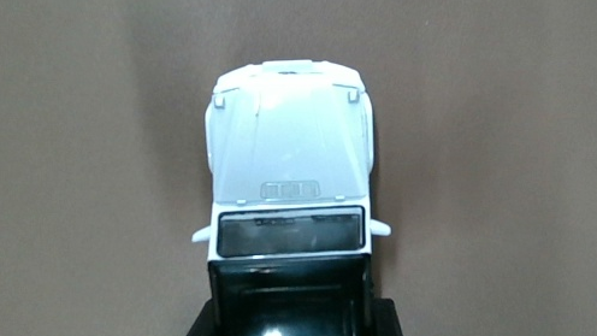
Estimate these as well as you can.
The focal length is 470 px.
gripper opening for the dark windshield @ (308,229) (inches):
0.5
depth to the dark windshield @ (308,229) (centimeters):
12.8
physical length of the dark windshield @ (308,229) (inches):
1.5
